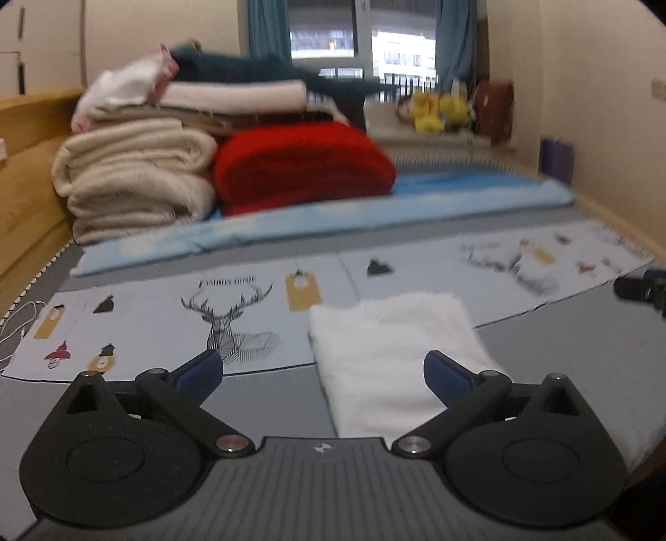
How far from the camera would you say the spot at column 456, row 461 is? Answer in millimeters. Don't use digits.
Answer:
fifty-two millimetres
Could you check if the spot at column 389, row 267 is closer to the camera than 300 millimetres?
Answer:
no
How far off is the spot at column 389, row 267 from the spot at column 456, row 461? Answer in millimeters. Don't use digits.
Answer:
six hundred three millimetres
Tell me the distance from the viewpoint to the spot at column 157, row 118. Answer in millimeters. Don't use digits.
Answer:
seven hundred seventy millimetres
If you measured from the camera, would the spot at column 376, row 127 or the spot at column 396, row 269 be closer?
Answer:
the spot at column 396, row 269
How far is the spot at column 490, row 346 from where the picture was taken? Answer in millimeters. Don't use digits.
Answer:
four hundred thirty-one millimetres
distance camera the spot at column 101, row 219
Answer in millimeters. Don't use digits.
Answer:
eight hundred eight millimetres
For the log: distance between the spot at column 490, row 346 and the spot at column 157, row 118? Answer in millimeters. Don't use digits.
Answer:
one thousand fifty-five millimetres
